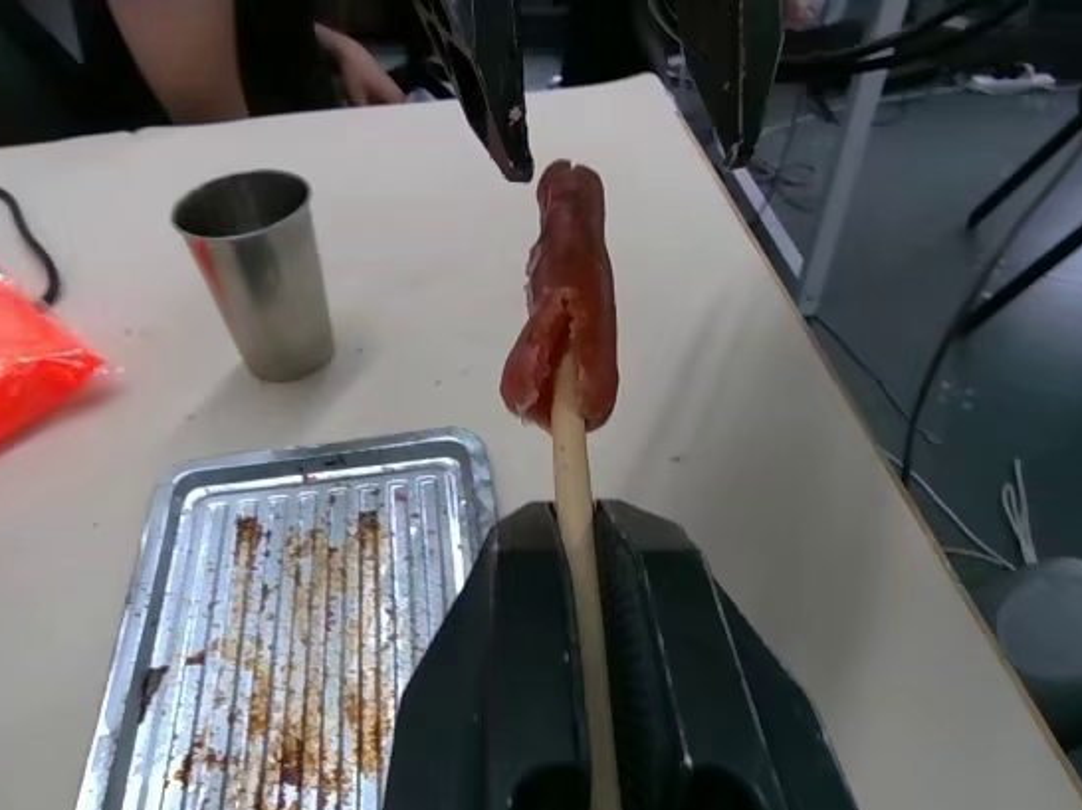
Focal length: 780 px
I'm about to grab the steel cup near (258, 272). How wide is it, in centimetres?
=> 5.1
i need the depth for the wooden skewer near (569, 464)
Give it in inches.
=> 3.9
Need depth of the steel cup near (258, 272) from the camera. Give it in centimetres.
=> 32.8
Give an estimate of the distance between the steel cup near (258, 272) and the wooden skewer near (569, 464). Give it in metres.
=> 0.270
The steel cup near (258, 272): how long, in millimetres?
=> 96
